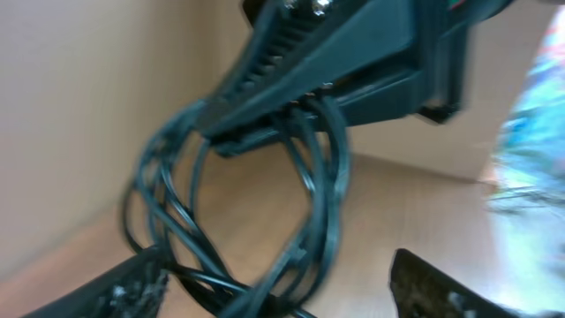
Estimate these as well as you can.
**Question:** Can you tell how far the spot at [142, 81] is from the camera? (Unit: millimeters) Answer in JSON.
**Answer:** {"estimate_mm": 669}

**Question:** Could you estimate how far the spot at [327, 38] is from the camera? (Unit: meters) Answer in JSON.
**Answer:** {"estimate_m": 0.088}

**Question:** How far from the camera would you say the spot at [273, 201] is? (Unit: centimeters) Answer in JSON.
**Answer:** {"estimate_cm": 67.3}

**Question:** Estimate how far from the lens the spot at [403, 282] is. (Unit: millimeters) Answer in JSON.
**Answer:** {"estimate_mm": 86}

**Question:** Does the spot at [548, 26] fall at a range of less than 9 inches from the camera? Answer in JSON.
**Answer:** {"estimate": false}

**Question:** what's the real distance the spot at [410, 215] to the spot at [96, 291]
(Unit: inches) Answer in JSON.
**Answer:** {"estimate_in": 26.6}

